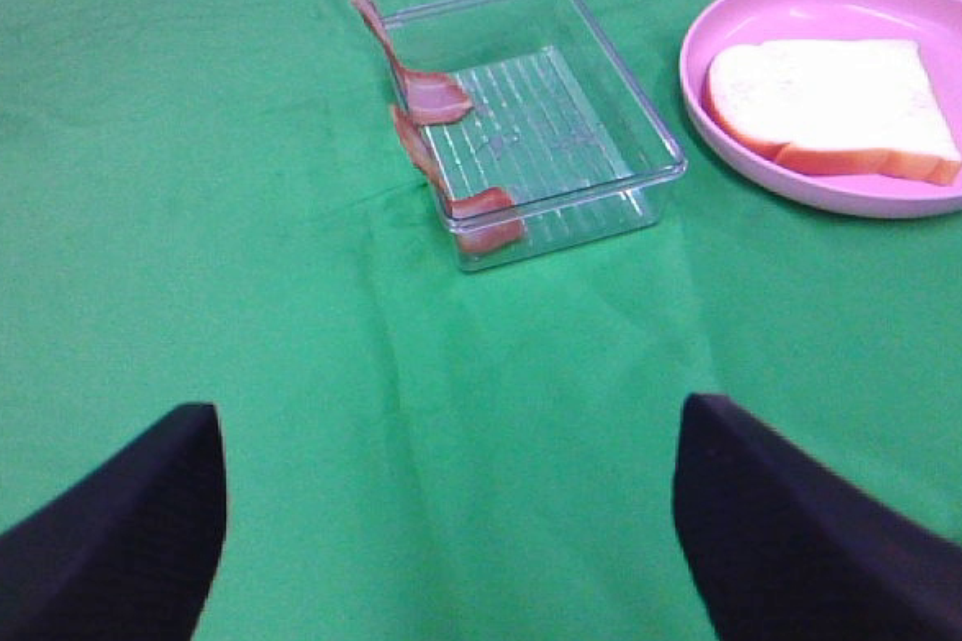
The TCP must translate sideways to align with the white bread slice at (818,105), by 22.4 cm to the right.
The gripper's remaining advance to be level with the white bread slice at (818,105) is 37.1 cm.
